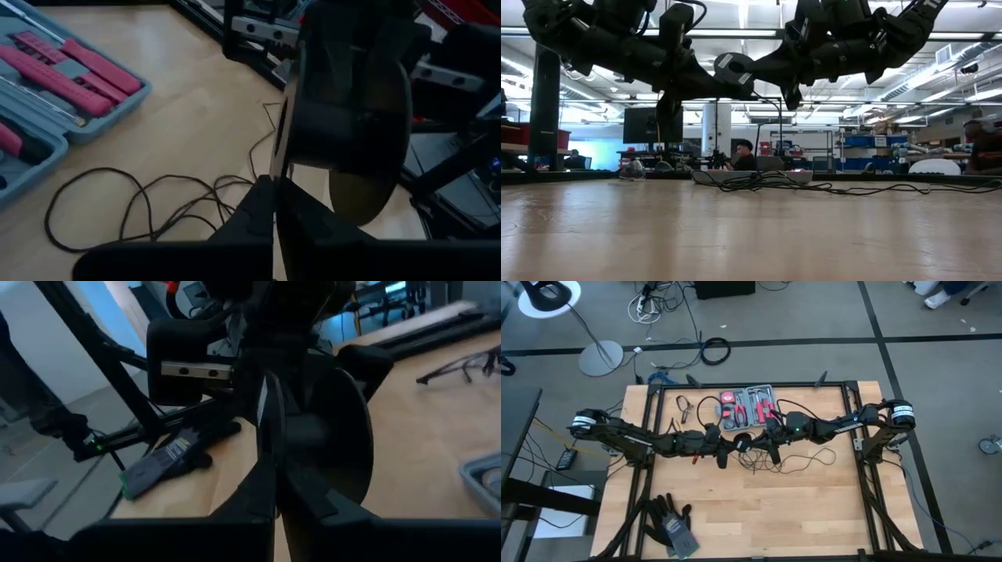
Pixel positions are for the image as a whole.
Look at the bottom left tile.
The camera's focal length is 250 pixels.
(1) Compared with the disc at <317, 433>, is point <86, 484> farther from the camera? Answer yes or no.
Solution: Yes.
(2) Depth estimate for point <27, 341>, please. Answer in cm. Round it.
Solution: 311 centimeters.
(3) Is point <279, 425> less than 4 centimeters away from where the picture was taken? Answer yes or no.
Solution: No.
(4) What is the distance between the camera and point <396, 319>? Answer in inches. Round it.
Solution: 88 inches.
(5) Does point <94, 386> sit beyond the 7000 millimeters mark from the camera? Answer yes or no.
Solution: No.
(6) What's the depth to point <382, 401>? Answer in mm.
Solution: 396 millimeters.
